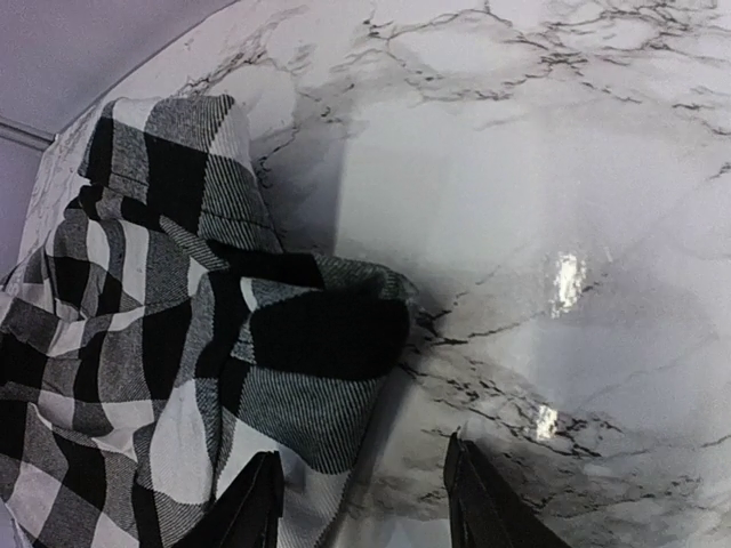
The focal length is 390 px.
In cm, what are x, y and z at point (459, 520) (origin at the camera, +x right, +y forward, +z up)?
(2.7, 8.5, -6.4)

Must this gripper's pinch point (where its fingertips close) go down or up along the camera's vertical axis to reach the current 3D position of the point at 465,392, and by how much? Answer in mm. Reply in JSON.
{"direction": "up", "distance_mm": 19}

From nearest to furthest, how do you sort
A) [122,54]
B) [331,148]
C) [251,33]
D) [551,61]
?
[551,61]
[331,148]
[251,33]
[122,54]

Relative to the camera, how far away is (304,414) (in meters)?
0.090

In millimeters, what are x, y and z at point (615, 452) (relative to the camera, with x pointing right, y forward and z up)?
(64, 75, -45)

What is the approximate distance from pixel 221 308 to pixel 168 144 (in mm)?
51

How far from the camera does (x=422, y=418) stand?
0.104 m

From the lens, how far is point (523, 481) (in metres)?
0.086

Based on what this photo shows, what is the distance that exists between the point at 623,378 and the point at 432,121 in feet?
0.310

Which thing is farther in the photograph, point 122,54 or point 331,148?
point 122,54

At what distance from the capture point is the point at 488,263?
0.103m

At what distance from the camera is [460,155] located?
11.2cm

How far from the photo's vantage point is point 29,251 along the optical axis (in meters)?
0.418

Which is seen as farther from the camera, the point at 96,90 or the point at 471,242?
the point at 96,90

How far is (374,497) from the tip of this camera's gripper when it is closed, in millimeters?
22

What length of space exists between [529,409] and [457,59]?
112 millimetres

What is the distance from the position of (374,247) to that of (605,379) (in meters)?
0.077

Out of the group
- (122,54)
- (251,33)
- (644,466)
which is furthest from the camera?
(122,54)

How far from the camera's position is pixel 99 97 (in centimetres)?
39.0

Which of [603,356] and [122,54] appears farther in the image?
[122,54]

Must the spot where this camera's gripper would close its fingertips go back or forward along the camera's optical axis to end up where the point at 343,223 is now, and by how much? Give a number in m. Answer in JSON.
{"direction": "forward", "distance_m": 0.037}

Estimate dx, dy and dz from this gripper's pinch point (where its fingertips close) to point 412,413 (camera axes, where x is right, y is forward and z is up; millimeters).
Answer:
(15, 12, 11)

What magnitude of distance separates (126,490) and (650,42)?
27.3cm

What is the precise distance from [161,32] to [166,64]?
0.258 ft

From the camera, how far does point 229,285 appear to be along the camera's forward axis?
0.111 meters

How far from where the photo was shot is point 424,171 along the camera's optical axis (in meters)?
0.118

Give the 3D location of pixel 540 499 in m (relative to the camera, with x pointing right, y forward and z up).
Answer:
(0.048, 0.082, -0.059)
